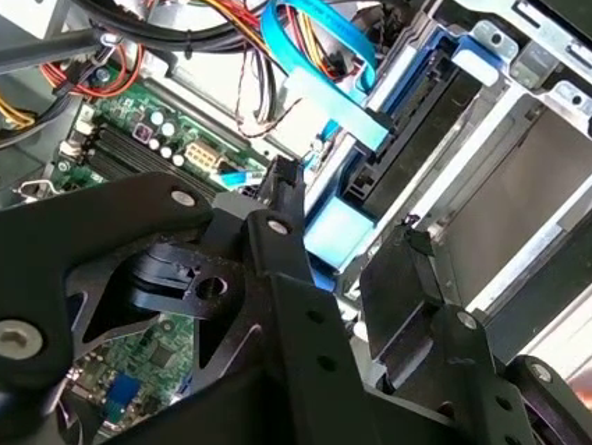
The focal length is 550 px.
is the spot at [344, 300] nearer to camera compared to the spot at [555, 94] Answer: no
From the camera, how far is the spot at [506, 382]? Answer: 9.7 cm
Looking at this photo, would you say the spot at [14, 342] is nearer to the camera than the spot at [453, 367]? Answer: yes
Depth to the spot at [247, 405], please. Answer: 7.4 cm
